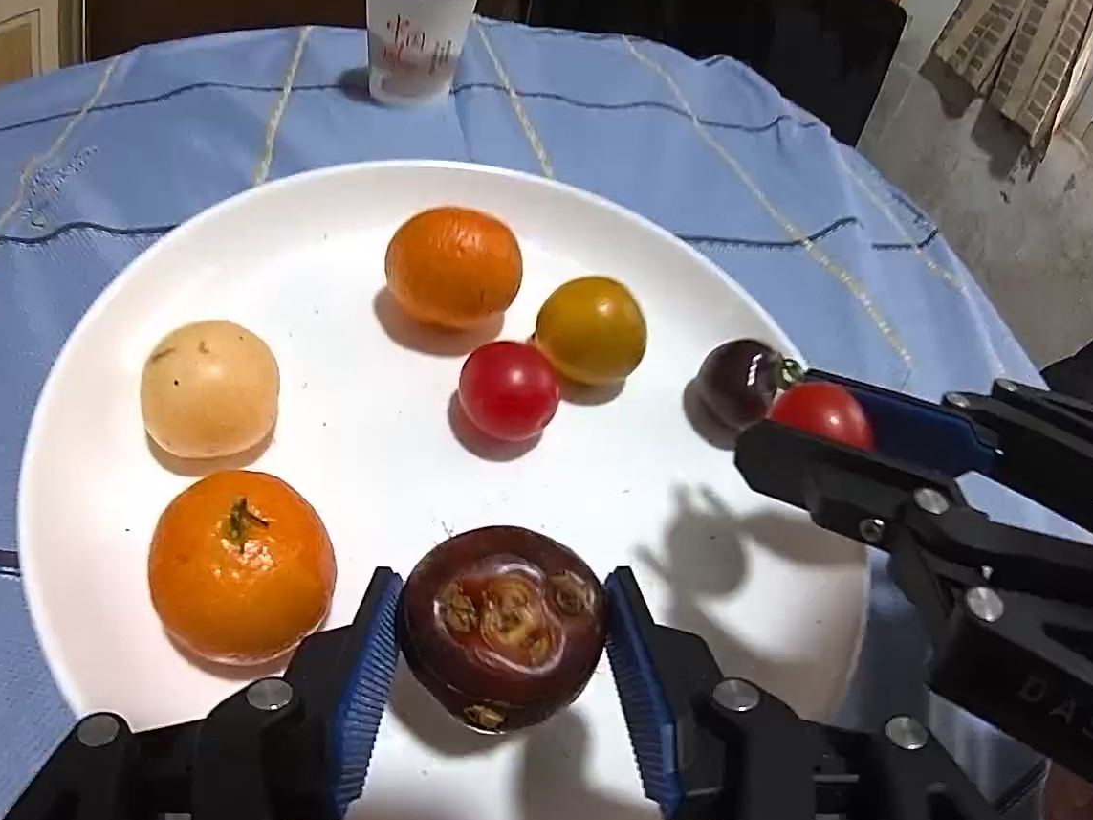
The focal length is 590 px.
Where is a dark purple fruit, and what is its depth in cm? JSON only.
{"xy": [501, 631], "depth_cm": 10.1}
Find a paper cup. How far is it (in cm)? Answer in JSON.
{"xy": [416, 13], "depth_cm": 26.7}
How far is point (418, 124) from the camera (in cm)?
31.5
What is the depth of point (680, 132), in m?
0.377
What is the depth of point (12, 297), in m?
0.188
